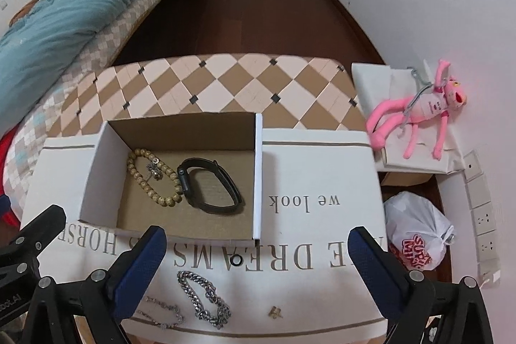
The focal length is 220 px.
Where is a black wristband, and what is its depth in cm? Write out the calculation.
Location: (189, 163)
Endpoints: (188, 158), (225, 214)
Apparent size = √((225 - 188)² + (214 - 158)²) = 67 px
Real size ≈ 7.3 cm
Depth = focal length · real size / apparent size = 220 · 7.3 / 67 = 24.0 cm
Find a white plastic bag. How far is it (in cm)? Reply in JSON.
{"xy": [418, 231], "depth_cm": 49.6}
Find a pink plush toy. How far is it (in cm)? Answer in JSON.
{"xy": [440, 100], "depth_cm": 49.8}
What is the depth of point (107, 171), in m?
0.215
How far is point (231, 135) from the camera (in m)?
0.242
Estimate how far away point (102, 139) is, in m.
0.204
